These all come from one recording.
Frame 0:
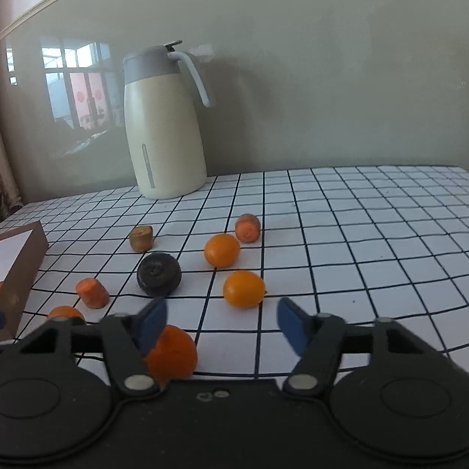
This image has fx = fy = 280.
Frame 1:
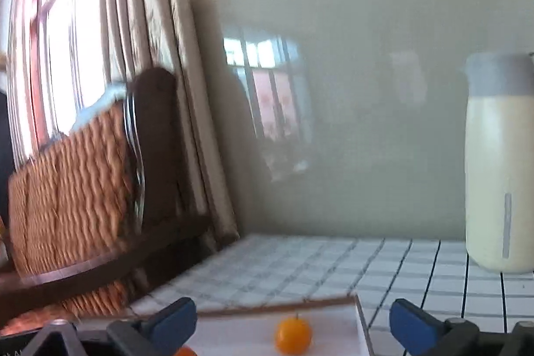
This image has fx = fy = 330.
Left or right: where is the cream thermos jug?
right
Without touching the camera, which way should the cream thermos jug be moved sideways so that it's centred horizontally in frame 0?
right
